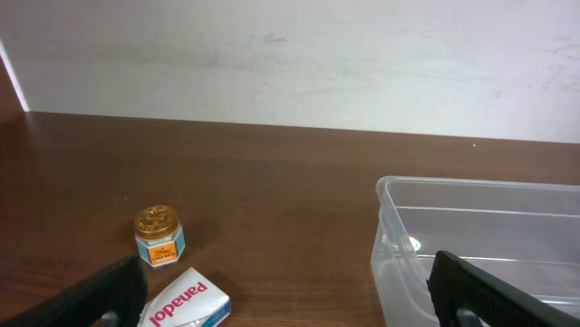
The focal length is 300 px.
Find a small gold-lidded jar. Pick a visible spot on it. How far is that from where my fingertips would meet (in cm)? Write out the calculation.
Where the fingertips would meet: at (288, 268), depth ≈ 9.5 cm
Small gold-lidded jar: at (159, 239), depth ≈ 27.2 cm
Forward = object depth - fingertip depth = 27.2 - 9.5 = 17.7 cm
Right of the fingertips ≈ -12.1 cm
Down from the fingertips ≈ 3.6 cm
Total distance = √(forward² + right² + down²) = √(17.7² + (-12.1)² + 3.6²) = 21.7 cm
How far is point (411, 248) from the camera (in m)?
0.21
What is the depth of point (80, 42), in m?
0.55
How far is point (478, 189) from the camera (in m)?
0.28
